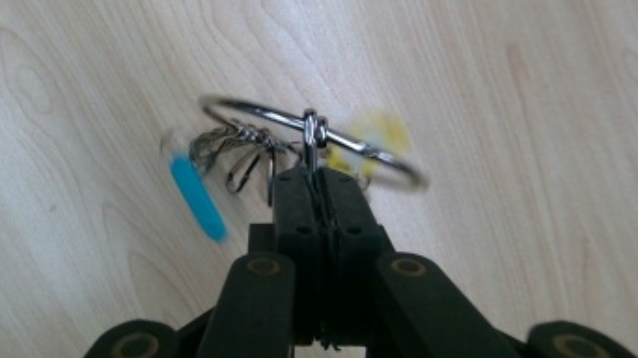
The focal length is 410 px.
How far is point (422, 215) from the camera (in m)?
0.218
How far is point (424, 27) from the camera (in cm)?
20.2
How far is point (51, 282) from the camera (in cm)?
21.0
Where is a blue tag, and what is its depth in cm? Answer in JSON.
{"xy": [198, 196], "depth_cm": 20.8}
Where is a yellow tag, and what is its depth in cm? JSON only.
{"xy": [375, 135], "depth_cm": 21.0}
